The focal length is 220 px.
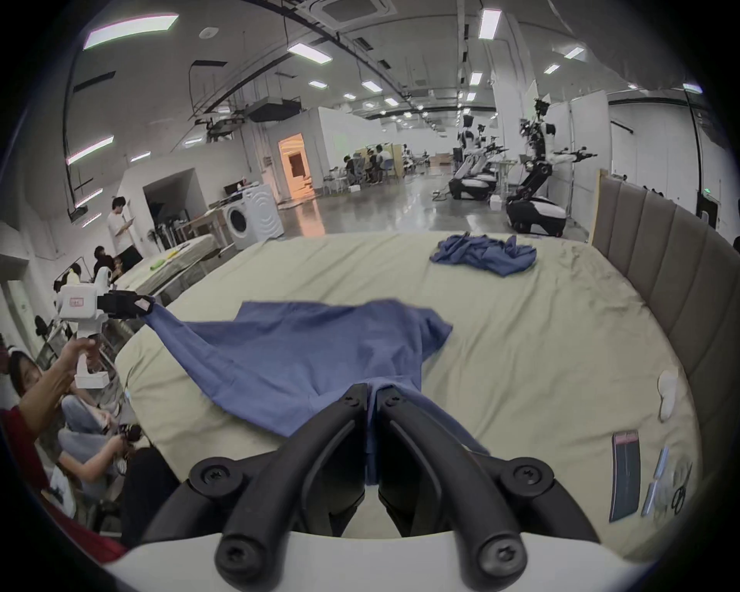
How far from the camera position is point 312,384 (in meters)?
0.36

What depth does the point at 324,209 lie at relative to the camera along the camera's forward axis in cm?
439.6

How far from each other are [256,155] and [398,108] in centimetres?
516.9

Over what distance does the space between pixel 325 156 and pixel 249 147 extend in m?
2.84

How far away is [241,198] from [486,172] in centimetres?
450.4

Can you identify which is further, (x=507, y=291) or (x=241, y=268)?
(x=241, y=268)

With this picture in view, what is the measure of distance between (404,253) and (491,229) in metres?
1.92

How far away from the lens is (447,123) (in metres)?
5.55

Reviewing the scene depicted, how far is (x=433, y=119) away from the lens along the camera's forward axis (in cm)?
569.0

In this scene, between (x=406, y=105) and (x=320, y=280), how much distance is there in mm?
8132

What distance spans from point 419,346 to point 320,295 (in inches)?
14.01

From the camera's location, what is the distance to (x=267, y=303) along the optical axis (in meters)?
0.61

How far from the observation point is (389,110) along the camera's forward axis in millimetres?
5731

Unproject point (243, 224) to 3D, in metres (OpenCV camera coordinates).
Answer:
(-1.774, -1.001, 2.638)

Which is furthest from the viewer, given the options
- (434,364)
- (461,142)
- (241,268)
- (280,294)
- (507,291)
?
(461,142)

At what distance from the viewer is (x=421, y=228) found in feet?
7.98

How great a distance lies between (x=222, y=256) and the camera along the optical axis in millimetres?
2920

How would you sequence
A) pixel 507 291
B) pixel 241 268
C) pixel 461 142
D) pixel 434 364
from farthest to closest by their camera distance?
1. pixel 461 142
2. pixel 241 268
3. pixel 507 291
4. pixel 434 364

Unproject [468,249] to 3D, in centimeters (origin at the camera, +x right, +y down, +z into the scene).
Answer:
(32.3, -15.4, 66.4)

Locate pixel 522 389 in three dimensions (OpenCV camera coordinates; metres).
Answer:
(0.260, 0.159, 0.293)

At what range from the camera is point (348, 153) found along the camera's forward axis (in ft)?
22.02

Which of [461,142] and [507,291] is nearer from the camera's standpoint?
[507,291]

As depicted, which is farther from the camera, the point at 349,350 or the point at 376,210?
the point at 376,210
